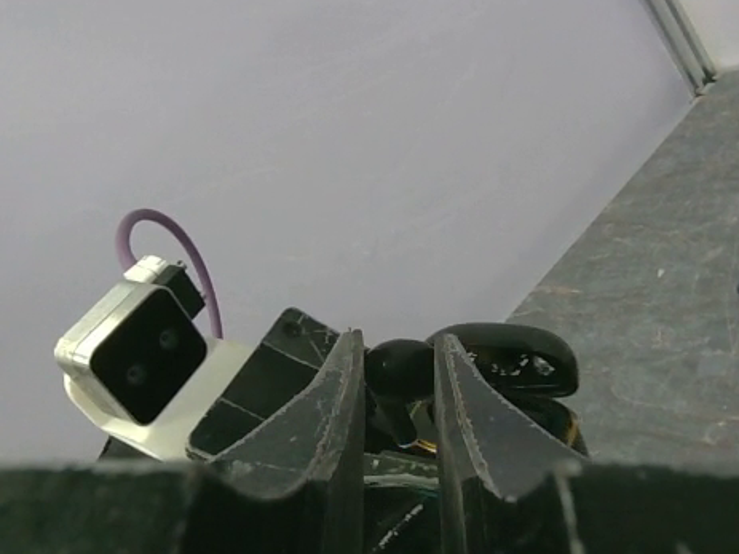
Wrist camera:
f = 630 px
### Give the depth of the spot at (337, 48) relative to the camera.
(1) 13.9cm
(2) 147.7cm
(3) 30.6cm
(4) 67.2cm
4

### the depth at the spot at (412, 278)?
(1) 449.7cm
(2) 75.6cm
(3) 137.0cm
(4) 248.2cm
2

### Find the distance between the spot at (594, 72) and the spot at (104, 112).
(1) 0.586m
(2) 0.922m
1

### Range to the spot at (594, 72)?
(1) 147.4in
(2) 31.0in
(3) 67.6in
2

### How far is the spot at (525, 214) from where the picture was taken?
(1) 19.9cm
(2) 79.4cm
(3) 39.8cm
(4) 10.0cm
2

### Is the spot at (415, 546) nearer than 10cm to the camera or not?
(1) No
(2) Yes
1

